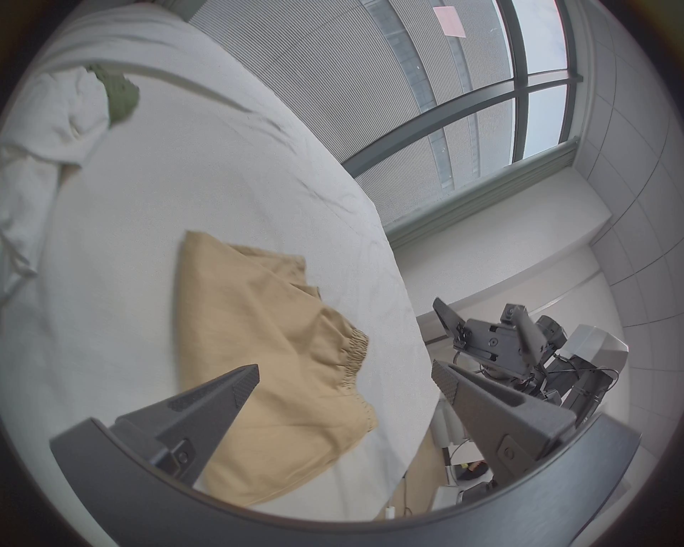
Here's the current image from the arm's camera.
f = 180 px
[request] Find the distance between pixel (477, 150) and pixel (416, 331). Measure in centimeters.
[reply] Roughly 149.3 cm in a straight line.
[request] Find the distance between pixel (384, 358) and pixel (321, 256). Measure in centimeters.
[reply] Roughly 30.3 cm in a straight line.
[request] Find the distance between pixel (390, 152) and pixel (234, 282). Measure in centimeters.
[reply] Roughly 131.0 cm in a straight line.
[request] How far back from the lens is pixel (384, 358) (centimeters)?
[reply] It's 44.2 cm away.
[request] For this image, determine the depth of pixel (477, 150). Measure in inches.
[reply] The depth is 43.2 in.
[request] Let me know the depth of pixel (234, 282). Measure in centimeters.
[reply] The camera is 16.6 cm from pixel (234, 282).
